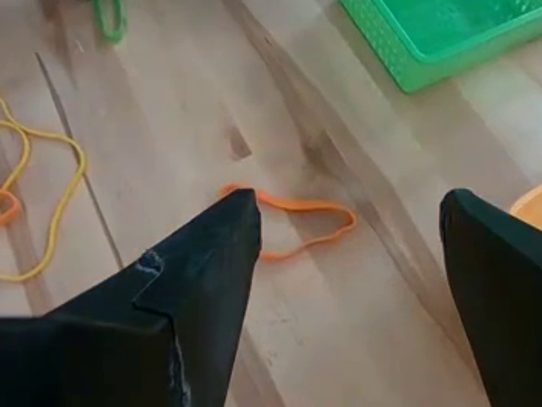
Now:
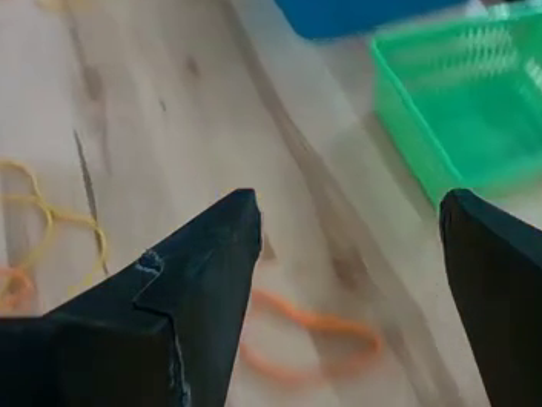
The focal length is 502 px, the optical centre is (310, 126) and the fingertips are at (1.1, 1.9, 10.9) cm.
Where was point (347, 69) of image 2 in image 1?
out of view
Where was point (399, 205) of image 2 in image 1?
[366, 88]
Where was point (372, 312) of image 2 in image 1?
[346, 191]
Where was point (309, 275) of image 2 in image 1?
[283, 164]
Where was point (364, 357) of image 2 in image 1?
[341, 230]
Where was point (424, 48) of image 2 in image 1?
out of view
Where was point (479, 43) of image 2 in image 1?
out of view
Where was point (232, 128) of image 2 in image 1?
[194, 32]
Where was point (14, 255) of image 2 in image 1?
out of view
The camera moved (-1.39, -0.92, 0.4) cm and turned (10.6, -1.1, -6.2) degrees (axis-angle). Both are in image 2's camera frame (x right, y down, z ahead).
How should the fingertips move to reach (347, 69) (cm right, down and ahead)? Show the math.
Match in image 1: out of view, so can't triangulate
Depth: about 36.5 cm
Right of the camera = (x - centre x) * depth / focal length = (347 - 310) * 36.5 / 502 = 2.7 cm
Down from the camera = (y - centre y) * depth / focal length = (69 - 126) * 36.5 / 502 = -4.1 cm
From the fingertips = (right, down, depth) - fingertips = (2.7, -4.1, 36.5) - (1.1, 1.9, 10.9) = (1.6, -6.0, 25.6) cm
If I closed now, would that point be between the fingertips? no
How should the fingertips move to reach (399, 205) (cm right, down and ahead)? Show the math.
Match in image 1: (366, 88)
Lens distortion: small
Corrected for the turn = (366, 88) rotated by (-10.6, 1.1, 6.2) degrees = (375, 188)
Disparity in x = 375 - 399 = -24 px
Pixels from centre = 375 - 310 = 65 px
Depth = (focal length * move right - pixels from centre * move ahead) / disparity = (502 * (-1.39) - 65 * 0.4) / (-24) = (-697.78 - 26) / (-24) = -723.78 / (-24) = 30.2 cm
Right of the camera = (x - centre x) * depth / focal length = (399 - 310) * 30.2 / 502 = 5.4 cm
Down from the camera = (y - centre y) * depth / focal length = (205 - 126) * 30.2 / 502 = 4.8 cm
From the fingertips = (right, down, depth) - fingertips = (5.4, 4.8, 30.2) - (1.1, 1.9, 10.9) = (4.3, 2.9, 19.3) cm
If I closed now, would that point be between the fingertips? no
